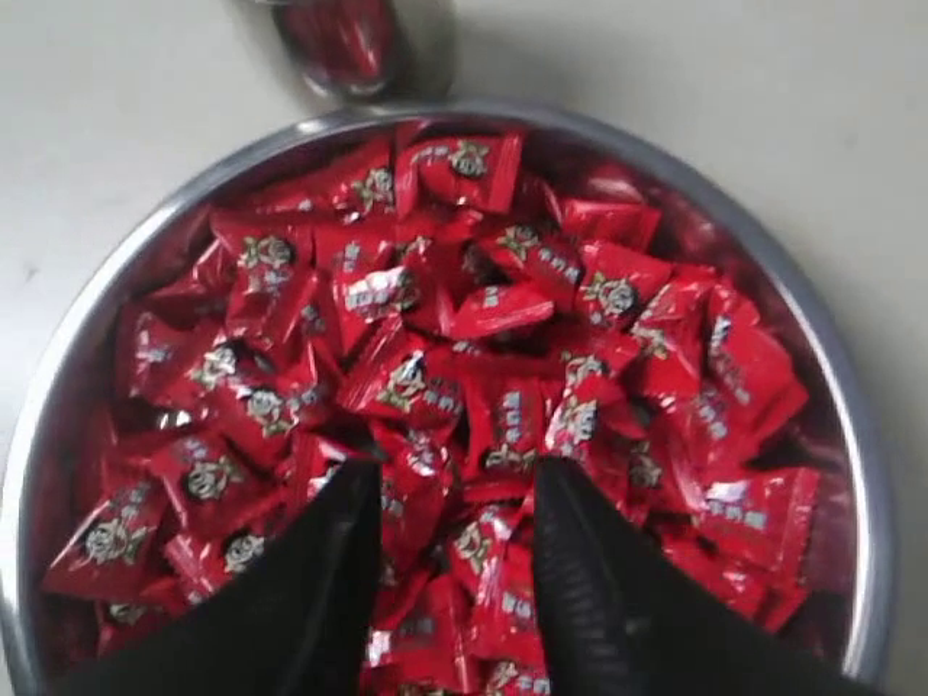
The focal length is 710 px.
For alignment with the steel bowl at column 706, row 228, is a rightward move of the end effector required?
Yep

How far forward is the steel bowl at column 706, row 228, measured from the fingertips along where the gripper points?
10.0 centimeters

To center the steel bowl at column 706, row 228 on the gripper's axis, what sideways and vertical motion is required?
Right by 7.2 centimeters, up by 2.4 centimeters

